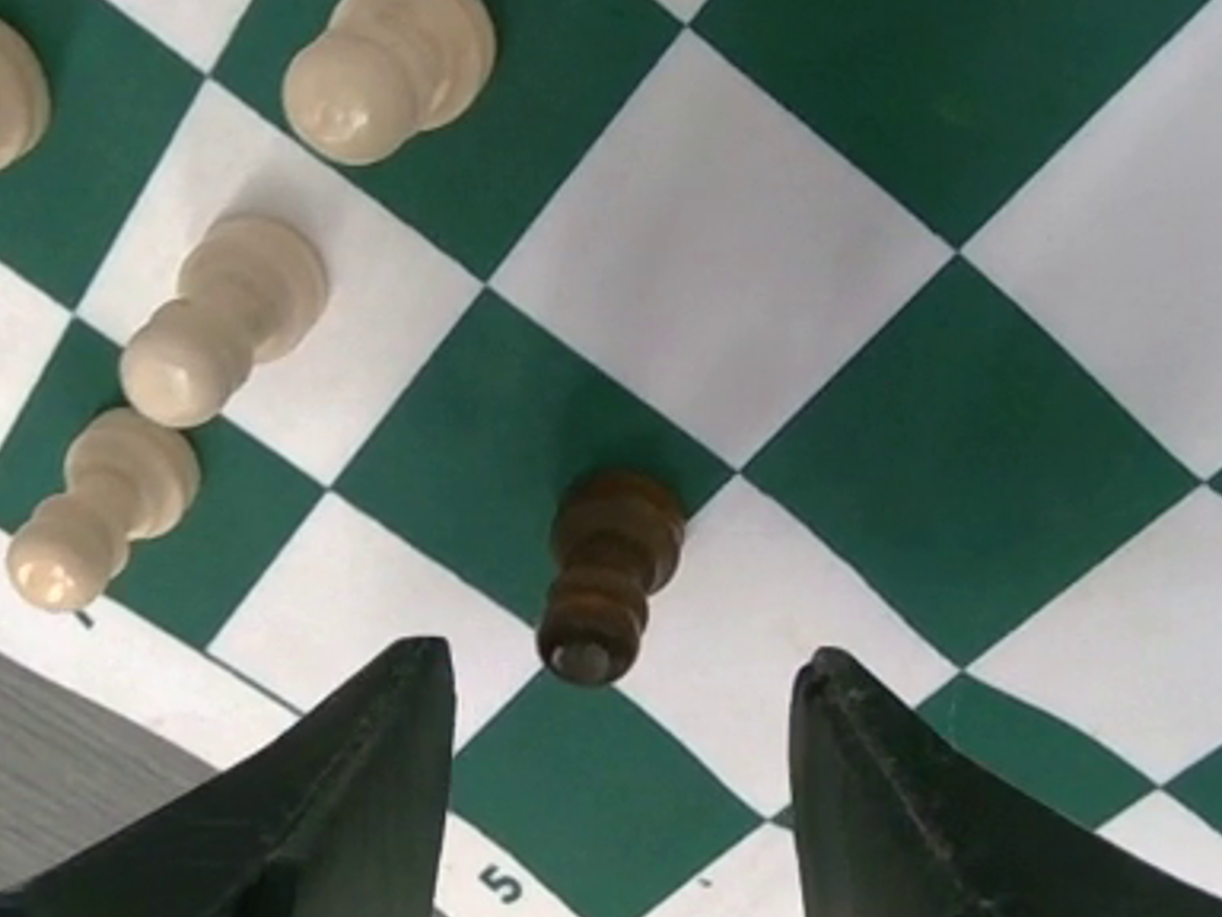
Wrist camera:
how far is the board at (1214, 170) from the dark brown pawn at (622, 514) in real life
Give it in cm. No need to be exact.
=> Estimated: 7 centimeters.
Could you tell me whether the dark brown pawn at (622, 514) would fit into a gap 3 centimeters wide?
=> Yes
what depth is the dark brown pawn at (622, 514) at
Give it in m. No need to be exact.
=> The depth is 0.16 meters.
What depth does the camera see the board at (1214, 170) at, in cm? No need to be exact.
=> Its depth is about 14 centimeters.
